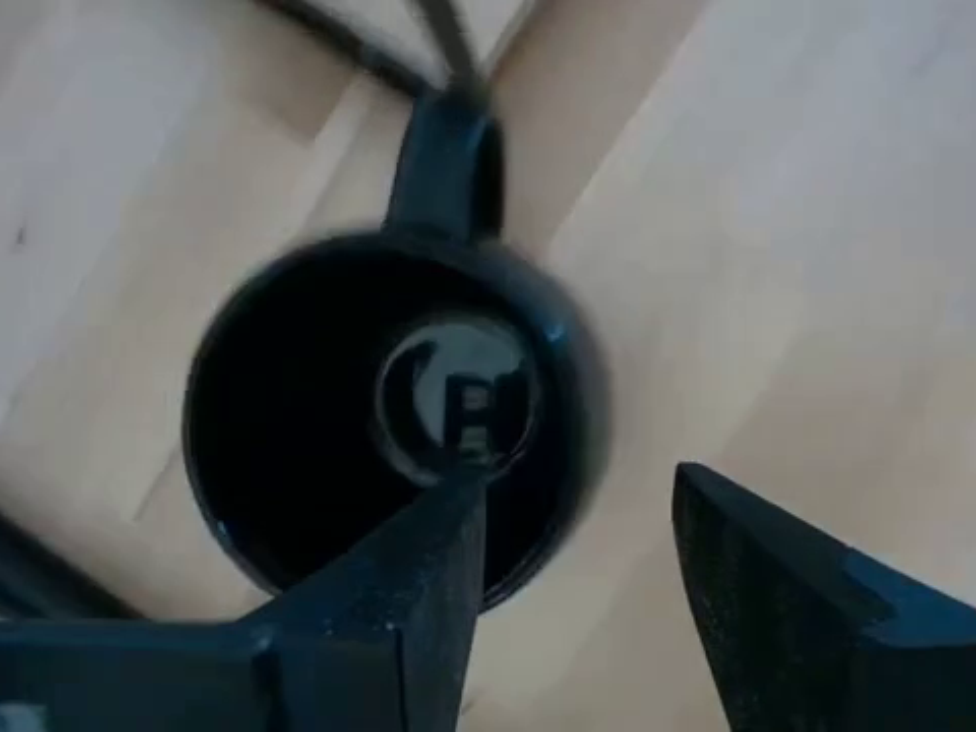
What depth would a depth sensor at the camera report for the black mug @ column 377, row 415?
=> 220 mm
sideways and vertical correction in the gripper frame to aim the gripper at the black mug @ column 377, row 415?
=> Left 57 mm, then down 33 mm
